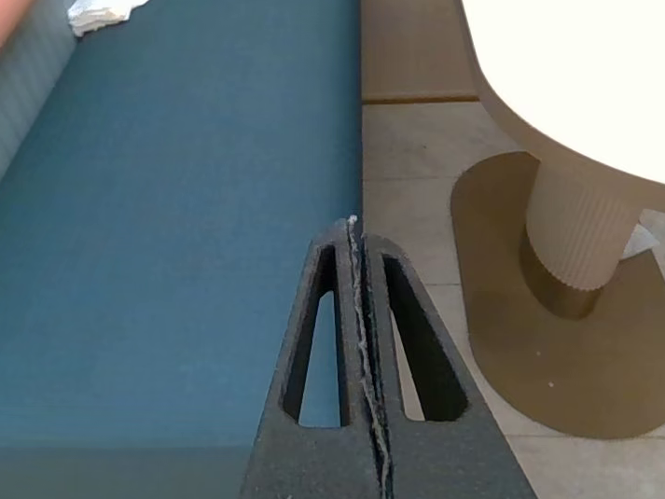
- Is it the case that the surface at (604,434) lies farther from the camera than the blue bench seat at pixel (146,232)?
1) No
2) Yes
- 2) Yes
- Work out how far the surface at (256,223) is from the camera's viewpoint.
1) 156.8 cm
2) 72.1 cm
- 2) 72.1 cm
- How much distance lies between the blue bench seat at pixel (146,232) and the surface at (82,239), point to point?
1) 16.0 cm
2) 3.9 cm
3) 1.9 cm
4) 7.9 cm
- 4) 7.9 cm
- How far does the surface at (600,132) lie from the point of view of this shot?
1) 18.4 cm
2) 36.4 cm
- 2) 36.4 cm
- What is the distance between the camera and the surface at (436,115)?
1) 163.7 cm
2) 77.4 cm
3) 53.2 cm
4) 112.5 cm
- 1) 163.7 cm
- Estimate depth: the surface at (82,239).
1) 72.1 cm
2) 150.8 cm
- 1) 72.1 cm
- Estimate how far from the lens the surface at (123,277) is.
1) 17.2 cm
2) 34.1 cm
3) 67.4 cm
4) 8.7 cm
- 3) 67.4 cm
